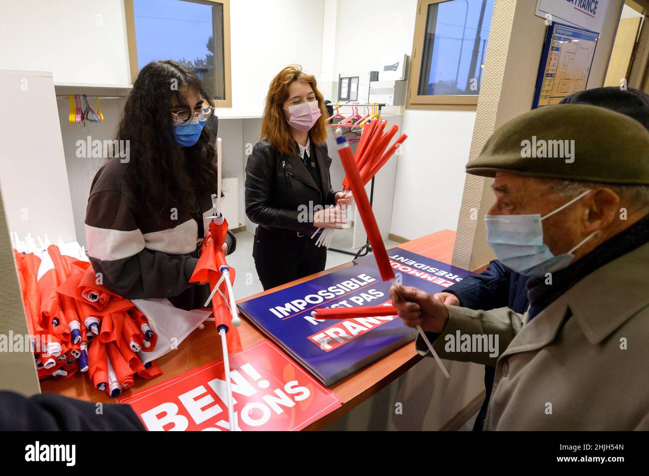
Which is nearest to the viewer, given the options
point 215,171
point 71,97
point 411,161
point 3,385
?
point 3,385

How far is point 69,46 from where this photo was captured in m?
3.22

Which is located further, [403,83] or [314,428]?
[403,83]

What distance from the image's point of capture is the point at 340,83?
17.2 feet

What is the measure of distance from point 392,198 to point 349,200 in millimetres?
3365

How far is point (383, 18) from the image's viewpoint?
4648mm

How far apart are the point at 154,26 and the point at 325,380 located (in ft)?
13.8

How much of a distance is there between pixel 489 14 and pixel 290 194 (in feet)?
11.2

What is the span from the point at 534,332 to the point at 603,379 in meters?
0.16

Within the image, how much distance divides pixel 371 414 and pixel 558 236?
4.06ft

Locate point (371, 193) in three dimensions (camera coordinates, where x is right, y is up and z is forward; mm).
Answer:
(565, 544, 4328)

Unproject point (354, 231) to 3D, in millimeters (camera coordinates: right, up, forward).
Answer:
(383, 89, 4531)

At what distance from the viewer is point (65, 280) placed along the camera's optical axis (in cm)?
116

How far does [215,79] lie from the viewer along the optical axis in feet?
14.4

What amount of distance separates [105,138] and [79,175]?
45 cm

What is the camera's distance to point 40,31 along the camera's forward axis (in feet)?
10.0

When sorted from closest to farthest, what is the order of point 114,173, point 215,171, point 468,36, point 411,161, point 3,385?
point 3,385 → point 114,173 → point 215,171 → point 468,36 → point 411,161

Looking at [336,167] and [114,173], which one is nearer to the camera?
[114,173]

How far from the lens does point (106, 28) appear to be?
3.41m

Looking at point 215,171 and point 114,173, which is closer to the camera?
point 114,173

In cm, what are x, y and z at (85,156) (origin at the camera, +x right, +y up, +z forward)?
(-238, 81, 357)

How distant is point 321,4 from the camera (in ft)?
16.5

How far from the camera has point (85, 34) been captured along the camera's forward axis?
10.8 ft
